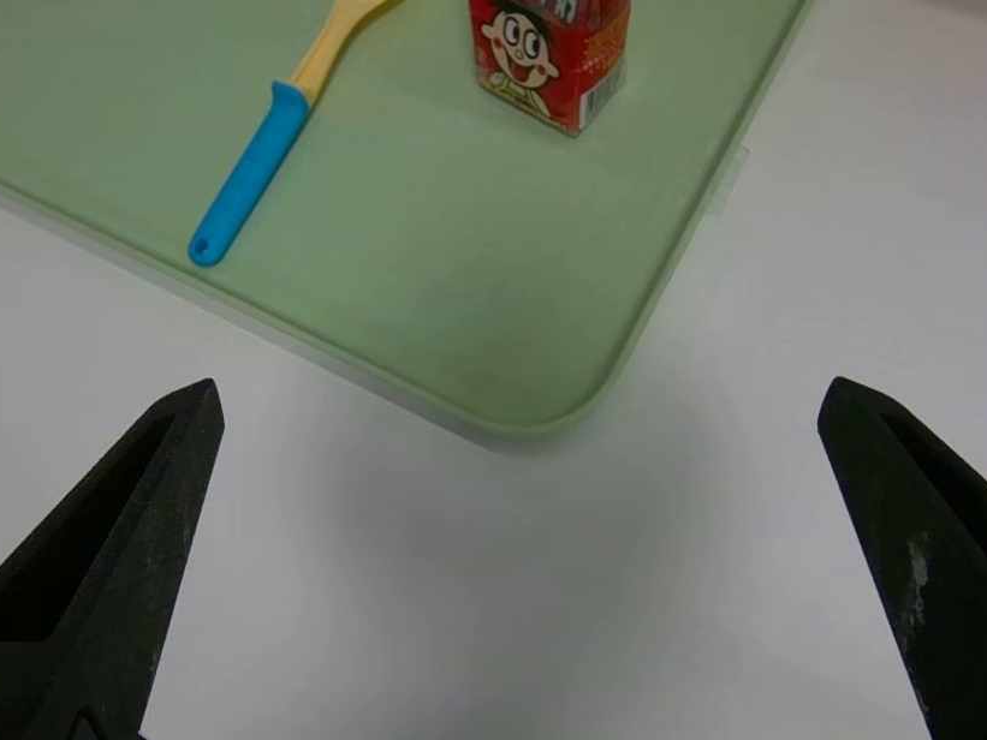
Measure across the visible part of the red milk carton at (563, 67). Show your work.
Real size ≈ 5.4 cm
Edge pixels: (476, 67), (624, 67)
Apparent size = 624 − 476 = 148 px
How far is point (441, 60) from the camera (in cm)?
31.1
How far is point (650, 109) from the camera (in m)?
0.291
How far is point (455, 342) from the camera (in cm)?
27.7
